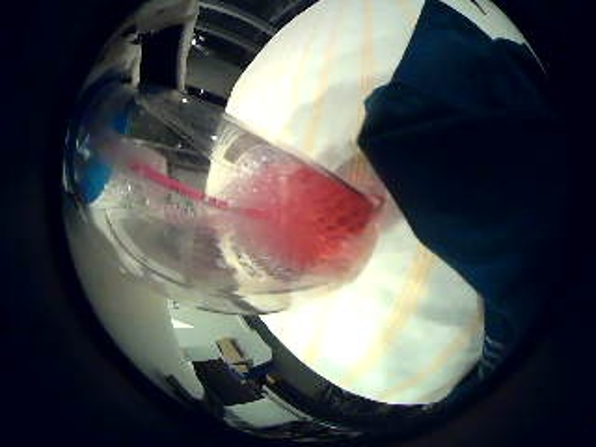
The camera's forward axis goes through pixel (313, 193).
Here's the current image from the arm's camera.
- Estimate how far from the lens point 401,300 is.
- About 74 millimeters.
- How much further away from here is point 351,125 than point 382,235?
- About 33 millimeters.
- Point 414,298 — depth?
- About 68 millimeters.
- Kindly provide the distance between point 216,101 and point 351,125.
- About 3293 millimeters.
